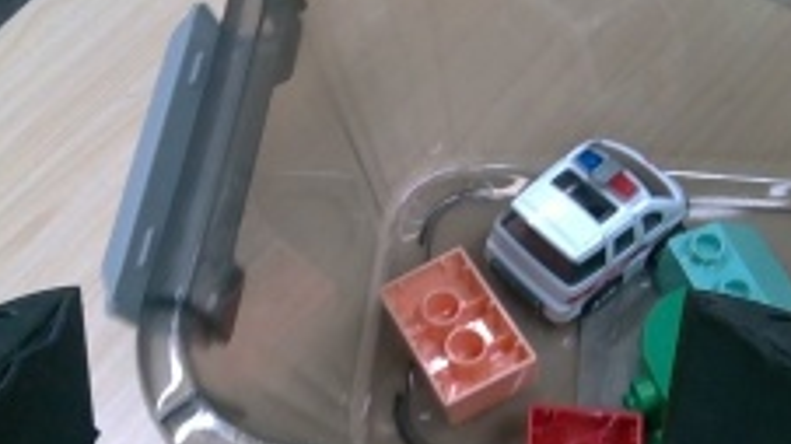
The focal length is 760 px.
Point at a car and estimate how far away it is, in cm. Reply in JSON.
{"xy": [582, 228], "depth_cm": 22.7}
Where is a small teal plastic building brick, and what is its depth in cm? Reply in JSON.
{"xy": [715, 260], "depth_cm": 22.3}
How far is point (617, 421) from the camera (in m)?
0.219
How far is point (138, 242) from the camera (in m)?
0.177
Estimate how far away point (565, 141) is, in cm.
28.6
